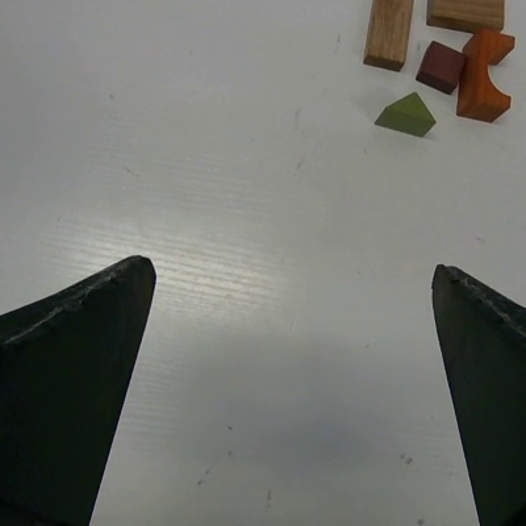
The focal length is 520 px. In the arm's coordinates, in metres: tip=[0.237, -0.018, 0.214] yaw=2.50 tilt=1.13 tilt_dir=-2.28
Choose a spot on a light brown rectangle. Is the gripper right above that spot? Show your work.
Light brown rectangle: at (387, 38)
Where the gripper would land: (256, 311)
Gap right in the image ≈ 0.090 m
Gap up in the image ≈ 0.201 m
Image right, in the arm's axes = (cos(yaw), sin(yaw)) = (cos(2.50), sin(2.50)) = (-0.801, 0.598)
Image up, in the arm's axes = (-sin(yaw), cos(yaw)) = (-0.598, -0.801)
Move = gap right · image right + gap up · image up = 0.090 · (-0.801, 0.598) + 0.201 · (-0.598, -0.801) = (-0.192, -0.107) m
Target = tip + move = (0.237, -0.018) + (-0.192, -0.107) = (0.045, -0.125) m
Length of the move = √((-0.192)² + (-0.107)²) = 0.220 m
Lined up (within 0.02 m)? 0.220 ≥ 0.02, so no
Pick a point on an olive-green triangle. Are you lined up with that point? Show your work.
Olive-green triangle: at (408, 115)
Where the gripper would land: (256, 311)
Gap right in the image ≈ 0.099 m
Gap up in the image ≈ 0.134 m
Image right, in the arm's axes = (cos(yaw), sin(yaw)) = (cos(2.50), sin(2.50)) = (-0.801, 0.598)
Image up, in the arm's axes = (-sin(yaw), cos(yaw)) = (-0.598, -0.801)
Move = gap right · image right + gap up · image up = 0.099 · (-0.801, 0.598) + 0.134 · (-0.598, -0.801) = (-0.159, -0.048) m
Target = tip + move = (0.237, -0.018) + (-0.159, -0.048) = (0.078, -0.066) m
Length of the move = √((-0.159)² + (-0.048)²) = 0.166 m
Lined up (within 0.02 m)? 0.166 ≥ 0.02, so no
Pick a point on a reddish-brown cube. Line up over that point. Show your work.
Reddish-brown cube: at (439, 71)
Where the gripper would land: (256, 311)
Gap right in the image ≈ 0.129 m
Gap up in the image ≈ 0.178 m
Image right, in the arm's axes = (cos(yaw), sin(yaw)) = (cos(2.50), sin(2.50)) = (-0.801, 0.598)
Image up, in the arm's axes = (-sin(yaw), cos(yaw)) = (-0.598, -0.801)
Move = gap right · image right + gap up · image up = 0.129 · (-0.801, 0.598) + 0.178 · (-0.598, -0.801) = (-0.210, -0.065) m
Target = tip + move = (0.237, -0.018) + (-0.210, -0.065) = (0.027, -0.083) m
Length of the move = √((-0.210)² + (-0.065)²) = 0.220 m
Already lined up (within 0.02 m)? 0.220 ≥ 0.02, so no
